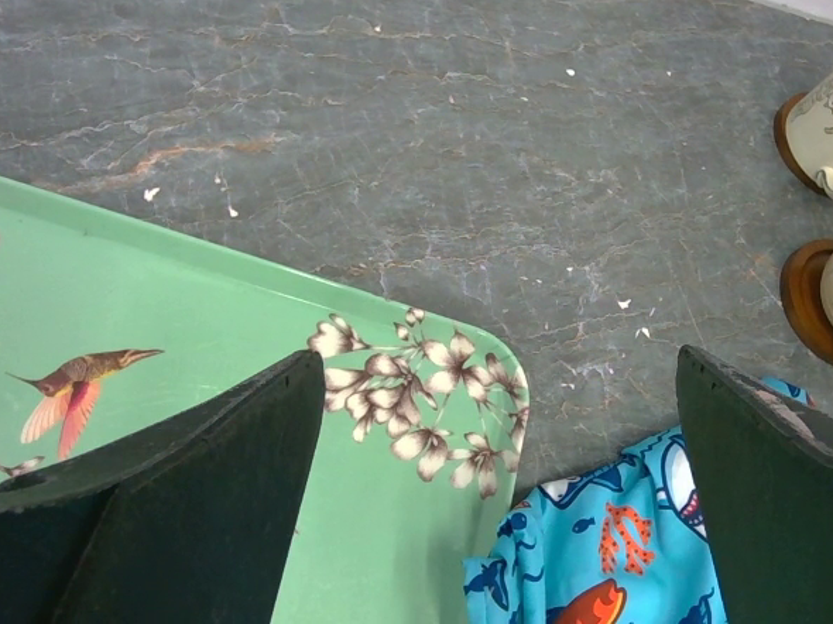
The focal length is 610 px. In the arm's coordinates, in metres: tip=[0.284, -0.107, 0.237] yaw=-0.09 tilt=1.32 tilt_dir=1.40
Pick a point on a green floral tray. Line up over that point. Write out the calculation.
Green floral tray: pixel (180, 301)
Where the gripper would land: (386, 476)
Error right in the image ≈ -0.124 m
Error up in the image ≈ 0.091 m
Image right, in the arm's axes = (cos(yaw), sin(yaw)) = (cos(-0.09), sin(-0.09)) = (0.996, -0.090)
Image up, in the arm's axes = (-sin(yaw), cos(yaw)) = (0.090, 0.996)
Move = error right * image right + error up * image up = -0.124 * (0.996, -0.090) + 0.091 * (0.090, 0.996) = (-0.115, 0.102) m
Goal = tip + move = (0.284, -0.107) + (-0.115, 0.102) = (0.169, -0.005) m
Length of the move = sqrt((-0.115)^2 + 0.102^2) = 0.154 m
Lined up to begin with (within 0.02 m)? 0.154 >= 0.02, so no
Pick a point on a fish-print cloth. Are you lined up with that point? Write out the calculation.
Fish-print cloth: pixel (619, 540)
Where the gripper would land: (386, 476)
Error right in the image ≈ 0.132 m
Error up in the image ≈ -0.034 m
Image right, in the arm's axes = (cos(yaw), sin(yaw)) = (cos(-0.09), sin(-0.09)) = (0.996, -0.090)
Image up, in the arm's axes = (-sin(yaw), cos(yaw)) = (0.090, 0.996)
Move = error right * image right + error up * image up = 0.132 * (0.996, -0.090) + (-0.034) * (0.090, 0.996) = (0.128, -0.046) m
Goal = tip + move = (0.284, -0.107) + (0.128, -0.046) = (0.412, -0.153) m
Length of the move = sqrt(0.128^2 + (-0.046)^2) = 0.136 m
Lined up (within 0.02 m)? 0.136 >= 0.02, so no
